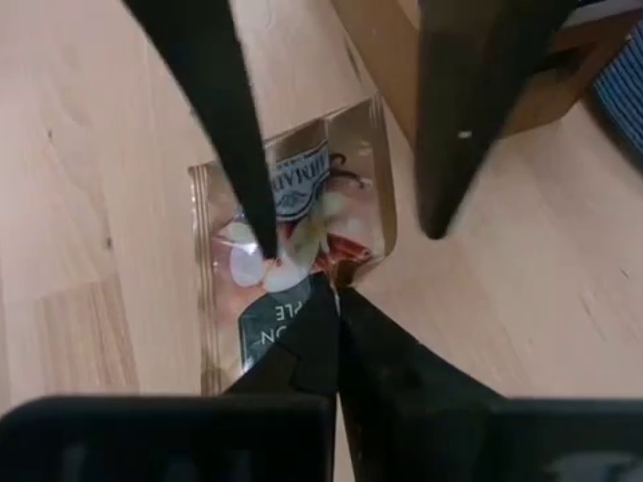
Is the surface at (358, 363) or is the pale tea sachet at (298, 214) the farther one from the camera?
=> The pale tea sachet at (298, 214).
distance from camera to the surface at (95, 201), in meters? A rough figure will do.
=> Approx. 0.19 m.
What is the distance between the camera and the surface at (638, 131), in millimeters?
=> Approx. 217 mm.
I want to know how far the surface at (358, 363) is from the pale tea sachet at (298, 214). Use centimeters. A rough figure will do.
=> Approx. 5 cm.
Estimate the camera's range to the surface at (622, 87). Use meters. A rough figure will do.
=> Approx. 0.23 m.
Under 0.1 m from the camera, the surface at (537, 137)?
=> No.
